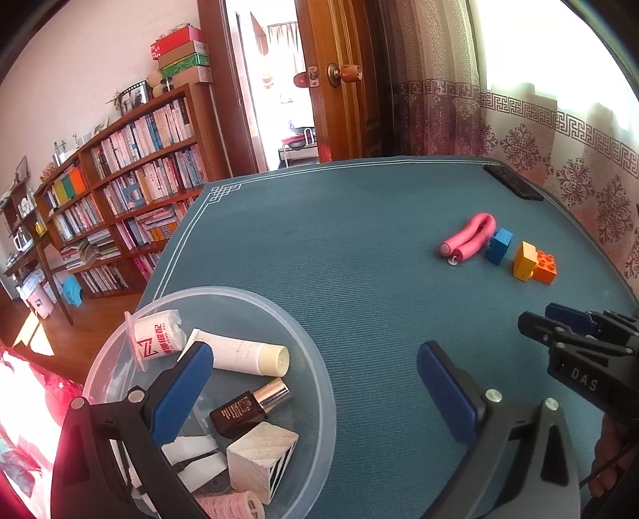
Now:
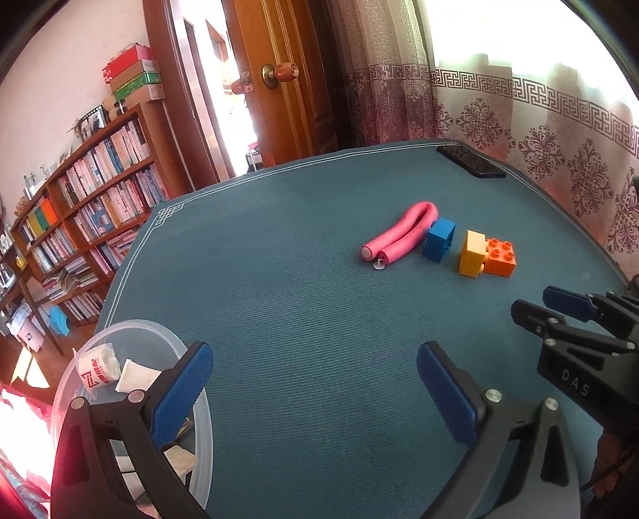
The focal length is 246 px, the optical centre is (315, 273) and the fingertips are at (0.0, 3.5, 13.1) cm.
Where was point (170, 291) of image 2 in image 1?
[241, 264]
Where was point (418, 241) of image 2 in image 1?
[482, 245]
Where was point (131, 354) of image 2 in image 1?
[201, 323]
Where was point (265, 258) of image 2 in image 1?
[346, 243]
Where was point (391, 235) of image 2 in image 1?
[462, 237]
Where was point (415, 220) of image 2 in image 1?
[478, 227]
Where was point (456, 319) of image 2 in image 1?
[513, 312]
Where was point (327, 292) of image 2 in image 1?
[411, 279]
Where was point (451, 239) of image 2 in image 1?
[508, 247]
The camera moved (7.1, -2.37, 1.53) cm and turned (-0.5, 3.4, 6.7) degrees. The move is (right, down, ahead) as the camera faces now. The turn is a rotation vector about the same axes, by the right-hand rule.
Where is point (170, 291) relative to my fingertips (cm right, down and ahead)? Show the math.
Same point in image 1: (241, 264)
Lens distortion: too large to triangulate
Depth ≈ 26.1 cm
Right of the camera ≈ -17.5 cm
Down from the camera ≈ 2.2 cm
Offset = (right, down, depth) - fingertips = (-17.5, 2.2, 26.1) - (0.0, 3.5, 13.1) = (-17.5, -1.3, 13.0) cm
Between the fingers? no
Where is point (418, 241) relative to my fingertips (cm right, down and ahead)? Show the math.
Same point in image 1: (482, 245)
Lens distortion: too large to triangulate
Depth ≈ 23.6 cm
Right of the camera ≈ 10.6 cm
Down from the camera ≈ -3.3 cm
Offset = (right, down, depth) - fingertips = (10.6, -3.3, 23.6) - (0.0, 3.5, 13.1) = (10.6, -6.8, 10.5) cm
Between the fingers? no
